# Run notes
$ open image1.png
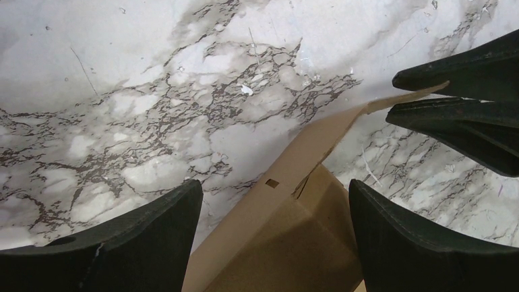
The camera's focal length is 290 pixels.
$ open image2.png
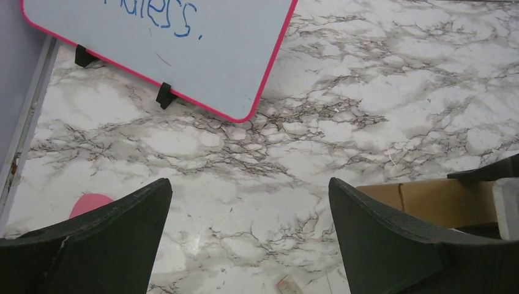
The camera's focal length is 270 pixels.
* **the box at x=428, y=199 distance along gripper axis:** 6 centimetres
